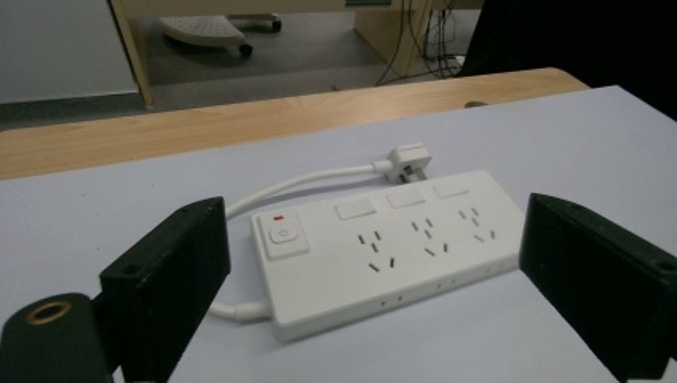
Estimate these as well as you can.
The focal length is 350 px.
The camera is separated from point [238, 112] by 402 mm.
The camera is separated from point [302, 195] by 300 mm.
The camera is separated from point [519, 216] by 282 mm.
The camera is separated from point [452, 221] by 269 mm.
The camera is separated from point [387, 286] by 224 mm.
